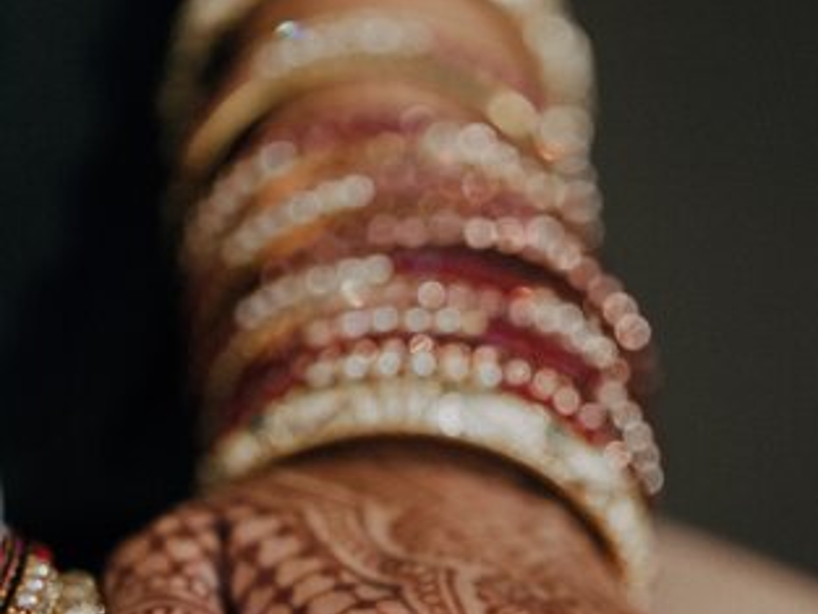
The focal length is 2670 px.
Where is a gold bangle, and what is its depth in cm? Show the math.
Location: (458, 427)
Edge pixels: (223, 437), (641, 500)
Span in pixels = √((641 - 223)² + (500 - 437)²) = 423 px
True span ≈ 6.3 cm
Distance = focal length × true span / span in pixels = 2670 × 6.3 / 423 = 39.8 cm
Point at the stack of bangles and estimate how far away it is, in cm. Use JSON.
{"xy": [403, 228], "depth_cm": 41.2}
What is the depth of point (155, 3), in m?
0.51
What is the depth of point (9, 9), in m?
0.47
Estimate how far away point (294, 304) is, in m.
0.41
